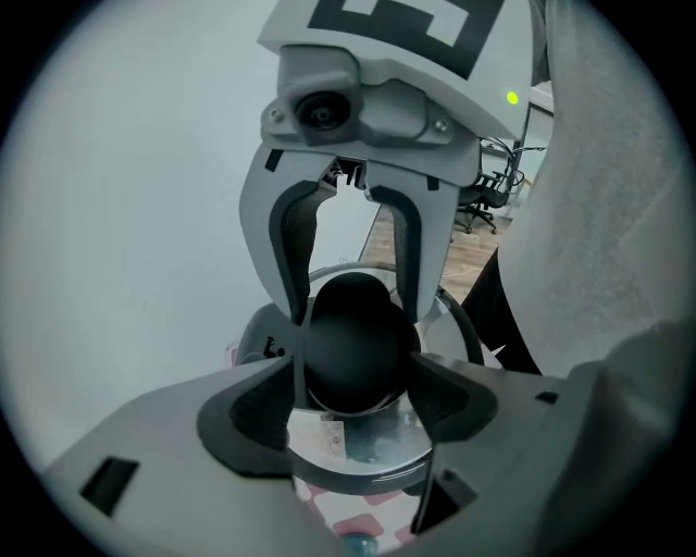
What distance separates the surface at (413, 225) from the camera? Round it.

9 centimetres.

Find the depth of the rounded black knob @ (356, 336). Round it.

7 centimetres.

How far back from the lens is the surface at (345, 322)? Round it.

7 centimetres.

please estimate depth for the surface at (293, 153)
Round it.

8 centimetres.

Based on this photo, what's the distance between the rounded black knob @ (356, 336) and the surface at (293, 153)? Round it.

10 centimetres.

